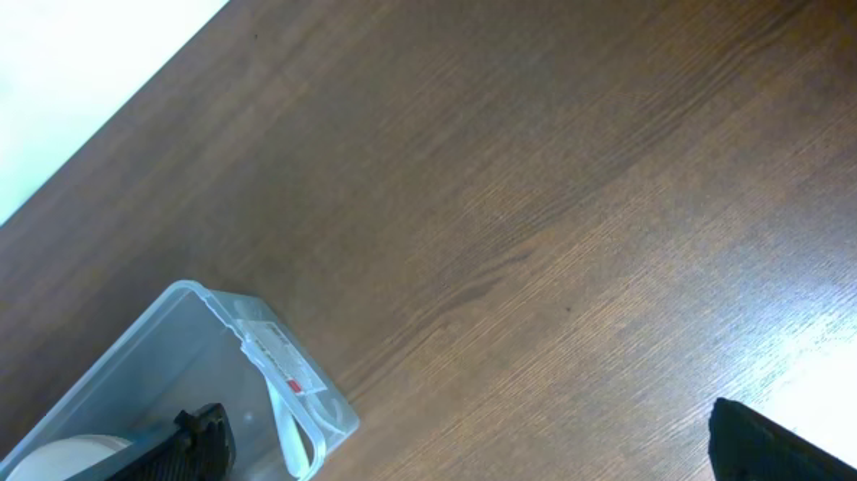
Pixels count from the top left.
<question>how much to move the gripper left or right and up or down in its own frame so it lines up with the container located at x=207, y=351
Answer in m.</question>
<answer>left by 0.251 m, down by 0.205 m</answer>
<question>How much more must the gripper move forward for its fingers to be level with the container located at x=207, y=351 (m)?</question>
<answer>0.308 m</answer>
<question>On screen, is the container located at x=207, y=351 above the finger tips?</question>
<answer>yes</answer>
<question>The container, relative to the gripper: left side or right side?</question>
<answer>left</answer>
